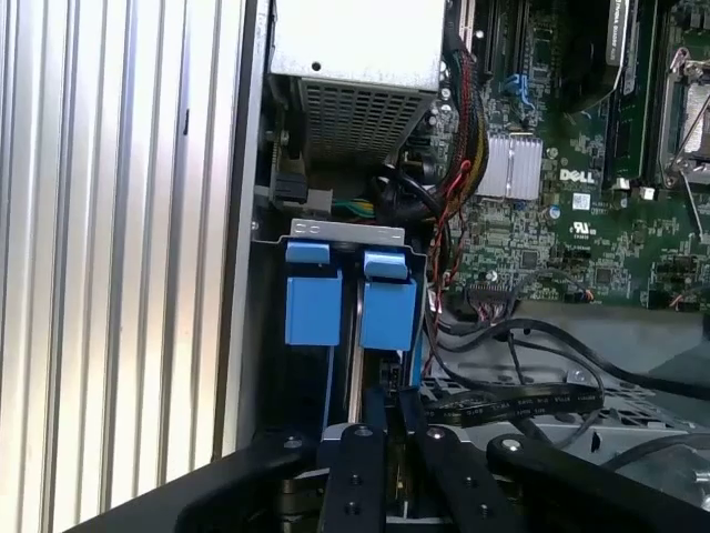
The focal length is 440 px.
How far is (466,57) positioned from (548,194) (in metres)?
0.124

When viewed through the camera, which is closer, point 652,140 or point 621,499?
point 621,499

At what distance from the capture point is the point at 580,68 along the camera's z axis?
27.3 cm

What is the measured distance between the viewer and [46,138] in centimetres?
30.3

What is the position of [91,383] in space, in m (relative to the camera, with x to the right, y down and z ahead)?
(-0.187, 0.079, 0.310)

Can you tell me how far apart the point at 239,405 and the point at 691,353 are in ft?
0.896

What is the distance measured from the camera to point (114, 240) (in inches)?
12.23

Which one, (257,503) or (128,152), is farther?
(128,152)

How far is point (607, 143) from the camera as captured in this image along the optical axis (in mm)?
316

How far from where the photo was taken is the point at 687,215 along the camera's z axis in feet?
1.068

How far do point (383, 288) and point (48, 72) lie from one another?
29.8 centimetres

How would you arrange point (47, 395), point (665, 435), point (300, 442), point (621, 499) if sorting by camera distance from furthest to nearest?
point (47, 395)
point (665, 435)
point (300, 442)
point (621, 499)

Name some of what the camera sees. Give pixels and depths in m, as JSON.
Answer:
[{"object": "green motherboard", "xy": [621, 243], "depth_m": 0.322}]

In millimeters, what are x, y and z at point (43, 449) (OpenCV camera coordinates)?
(-220, 125, 308)

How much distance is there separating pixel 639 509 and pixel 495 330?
24.3 cm

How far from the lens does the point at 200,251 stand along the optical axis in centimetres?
31.8

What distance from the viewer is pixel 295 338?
0.554 ft

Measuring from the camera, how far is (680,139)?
320 mm
